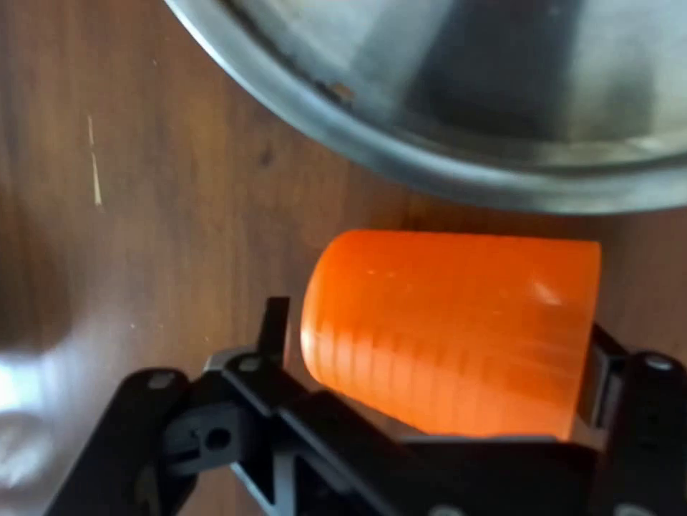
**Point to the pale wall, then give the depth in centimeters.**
I can't see the pale wall here.

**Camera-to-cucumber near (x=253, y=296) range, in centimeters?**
I can't see the cucumber here.

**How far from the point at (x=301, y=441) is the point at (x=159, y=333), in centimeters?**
19.6 cm

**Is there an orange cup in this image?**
yes

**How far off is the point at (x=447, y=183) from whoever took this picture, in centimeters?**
11.2 cm

